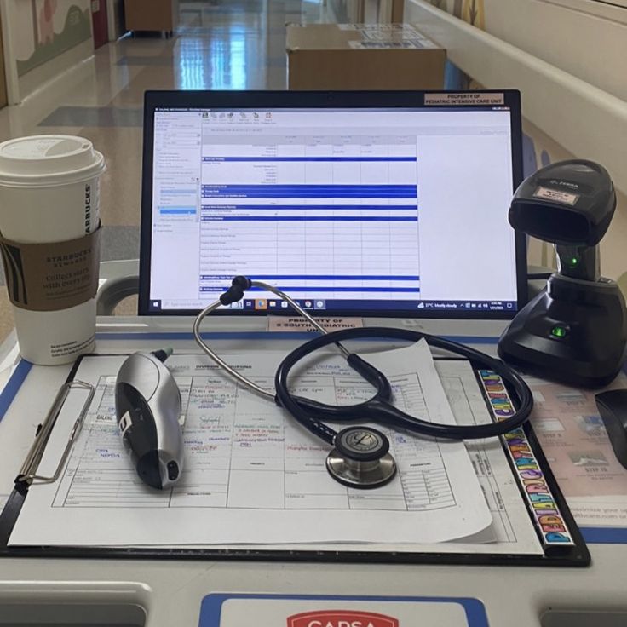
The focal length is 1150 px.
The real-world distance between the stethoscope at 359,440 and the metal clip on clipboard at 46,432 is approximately 22.4 cm.
